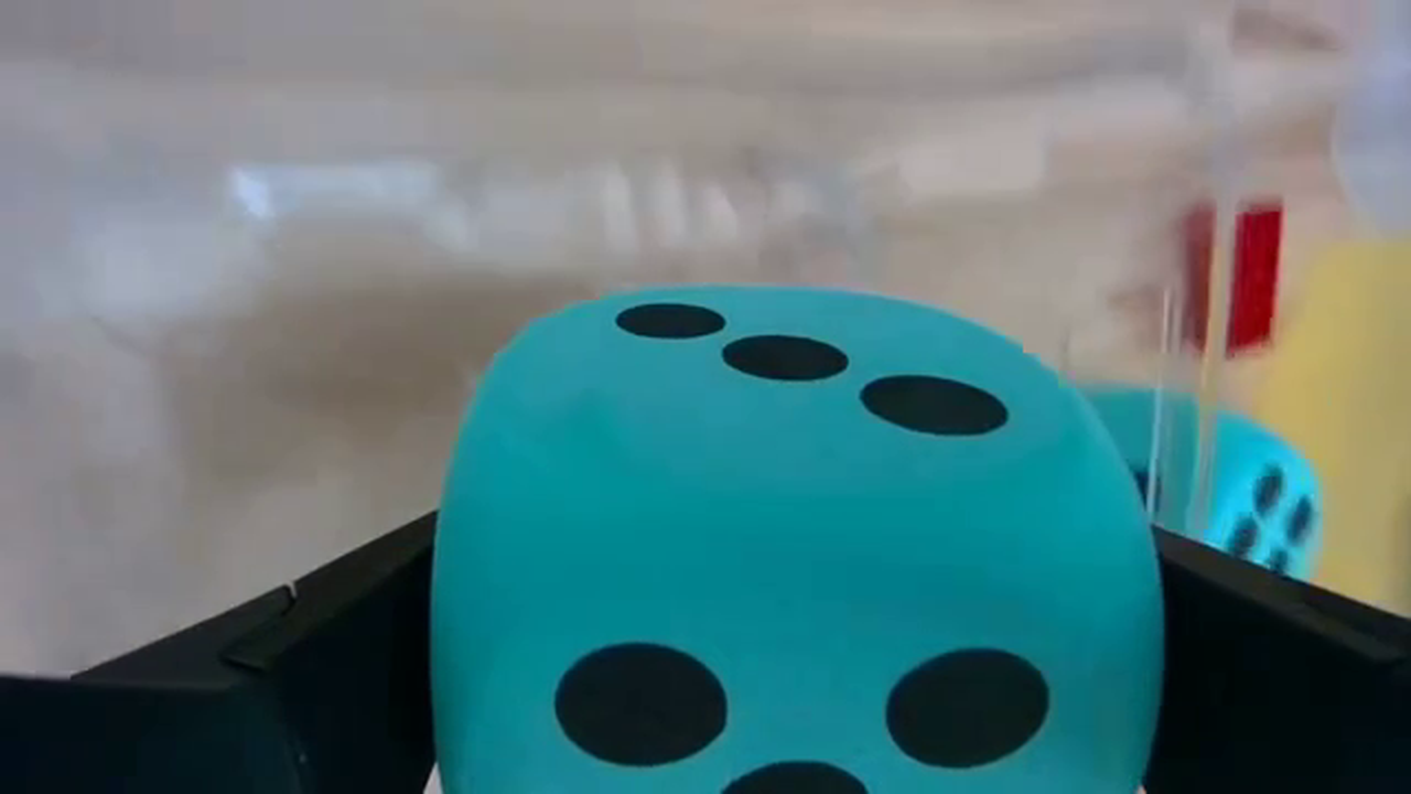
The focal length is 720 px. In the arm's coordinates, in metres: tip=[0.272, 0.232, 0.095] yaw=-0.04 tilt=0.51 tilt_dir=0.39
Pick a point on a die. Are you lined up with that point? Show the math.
Die: pixel (796, 583)
Where the gripper would land: (776, 528)
Gap right in the image ≈ -0.022 m (as if seen from straight overhead; perspective puts the point's pixel right of the landing spot)
Gap up in the image ≈ 0.009 m (as if seen from straight overhead; perspective puts the point's pixel below the landing spot)
Image right, in the arm's axes = (cos(yaw), sin(yaw)) = (cos(-0.04), sin(-0.04)) = (0.999, -0.040)
Image up, in the arm's axes = (-sin(yaw), cos(yaw)) = (0.040, 0.999)
Move = gap right × image right + gap up × image up = -0.022 × (0.999, -0.040) + 0.009 × (0.040, 0.999) = (-0.022, 0.010) m
Goal = tip + move = (0.272, 0.232) + (-0.022, 0.010) = (0.250, 0.242) m
Distance to move = √((-0.022)² + 0.010²) = 0.024 m
Lined up (within 0.02 m)? 0.024 ≥ 0.02, so no
